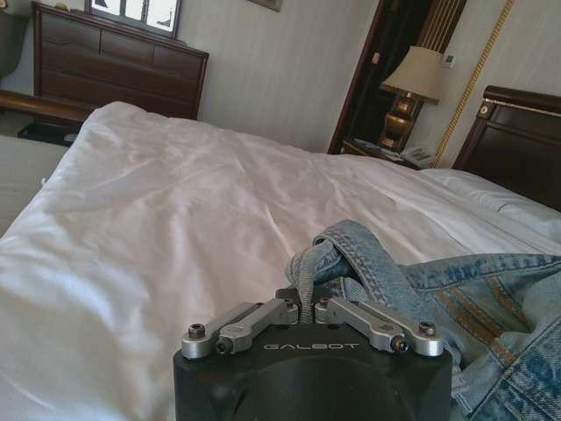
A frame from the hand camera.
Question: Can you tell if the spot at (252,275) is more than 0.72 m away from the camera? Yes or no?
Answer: no

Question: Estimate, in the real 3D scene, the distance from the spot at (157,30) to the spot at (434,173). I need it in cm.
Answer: approx. 258.9 cm

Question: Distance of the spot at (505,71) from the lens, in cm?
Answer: approx. 214.1 cm

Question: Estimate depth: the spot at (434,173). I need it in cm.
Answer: approx. 197.1 cm

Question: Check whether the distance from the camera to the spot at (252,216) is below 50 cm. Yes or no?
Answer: no

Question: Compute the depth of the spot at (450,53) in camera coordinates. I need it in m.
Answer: approx. 2.550 m

